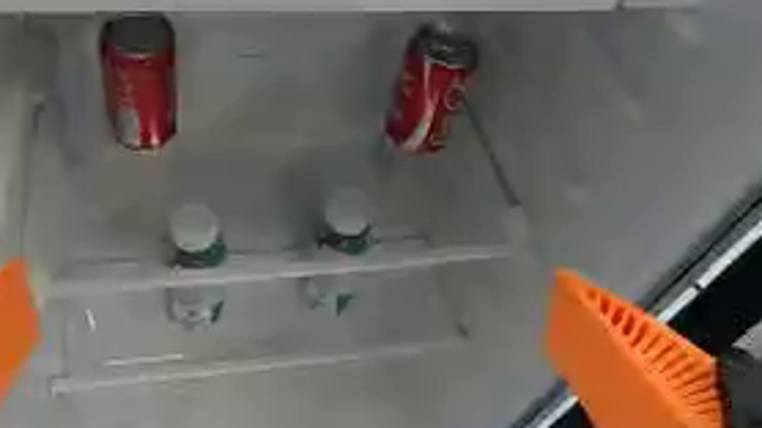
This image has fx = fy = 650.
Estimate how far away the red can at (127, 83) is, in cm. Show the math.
Real size ~ 5.5 cm
Opposite edges: (102, 83), (176, 83)
Size in the image = 176 - 102 = 74 px
Depth = focal length * real size / size in the image = 650 * 5.5 / 74 = 48.3 cm
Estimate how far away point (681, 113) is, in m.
0.366
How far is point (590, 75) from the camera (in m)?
0.438
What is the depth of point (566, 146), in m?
0.471
